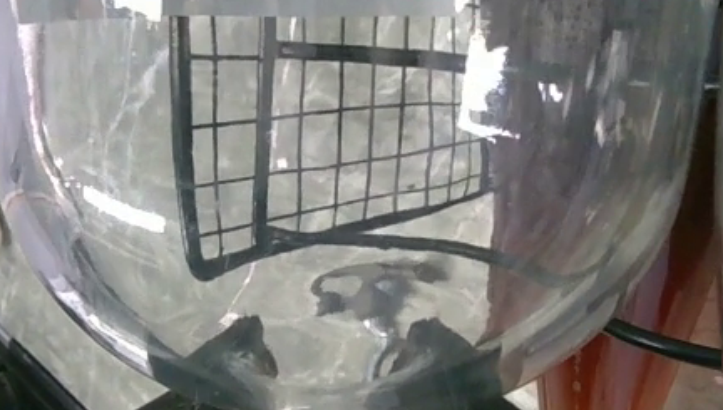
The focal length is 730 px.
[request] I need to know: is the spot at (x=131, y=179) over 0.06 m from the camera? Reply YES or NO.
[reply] YES
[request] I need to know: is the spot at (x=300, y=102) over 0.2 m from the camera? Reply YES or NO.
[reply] NO
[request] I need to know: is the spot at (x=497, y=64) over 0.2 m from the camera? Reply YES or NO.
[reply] NO
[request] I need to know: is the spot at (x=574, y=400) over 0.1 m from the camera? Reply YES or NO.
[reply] YES
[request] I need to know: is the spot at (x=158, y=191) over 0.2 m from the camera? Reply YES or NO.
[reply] NO
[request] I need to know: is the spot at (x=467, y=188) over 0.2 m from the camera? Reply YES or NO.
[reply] NO
